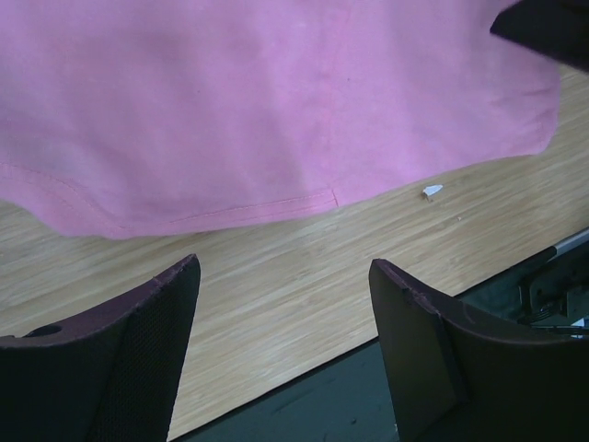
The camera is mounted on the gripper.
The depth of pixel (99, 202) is 188 mm.
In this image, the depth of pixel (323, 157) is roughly 222 mm.
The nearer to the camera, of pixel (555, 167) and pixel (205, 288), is pixel (205, 288).
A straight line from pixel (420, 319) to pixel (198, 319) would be 161 mm long.
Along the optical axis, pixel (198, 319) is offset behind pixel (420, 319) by 127 mm.
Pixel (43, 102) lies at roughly 170 mm from the camera.
